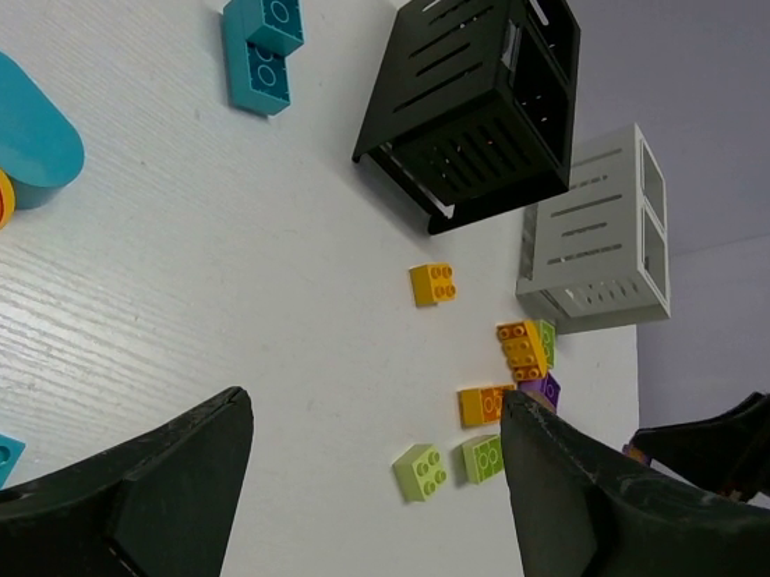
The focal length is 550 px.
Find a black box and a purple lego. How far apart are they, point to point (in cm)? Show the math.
Black box: at (470, 112), depth ≈ 36.9 cm
Purple lego: at (546, 386), depth ≈ 57.7 cm
Offset across the image ≈ 23.1 cm
Depth offset = 57.7 − 36.9 = 20.8 cm
Total distance = √(offset across the image² + depth offset²) = √(23.1² + 20.8²) = 31.1 cm
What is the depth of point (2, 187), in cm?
21.5
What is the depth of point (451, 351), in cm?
49.0
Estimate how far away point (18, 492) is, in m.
0.078
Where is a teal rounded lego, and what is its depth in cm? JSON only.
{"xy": [6, 112], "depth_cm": 22.0}
